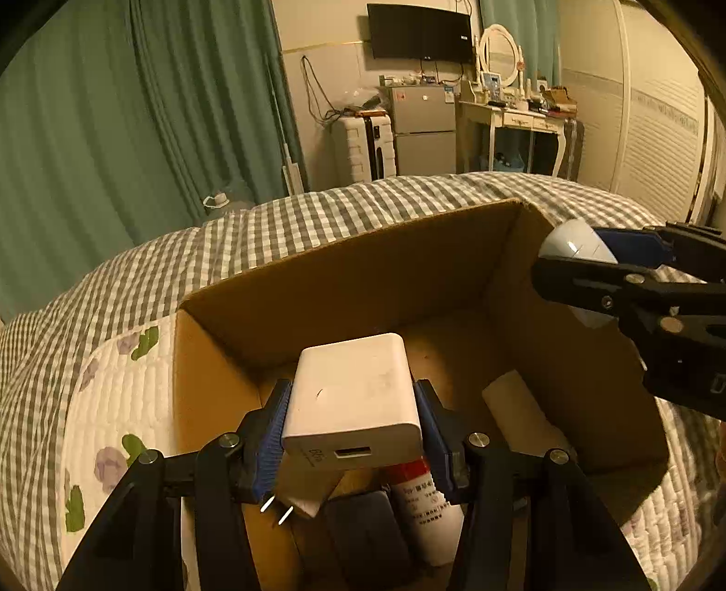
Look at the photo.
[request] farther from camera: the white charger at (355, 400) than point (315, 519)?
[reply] No.
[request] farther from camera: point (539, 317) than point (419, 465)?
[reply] Yes.
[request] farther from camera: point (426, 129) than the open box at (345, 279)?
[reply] Yes.
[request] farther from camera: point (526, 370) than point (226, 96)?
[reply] No.
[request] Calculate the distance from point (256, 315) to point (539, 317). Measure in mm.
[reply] It comes to 184mm.
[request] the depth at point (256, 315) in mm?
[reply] Somewhere near 158mm.
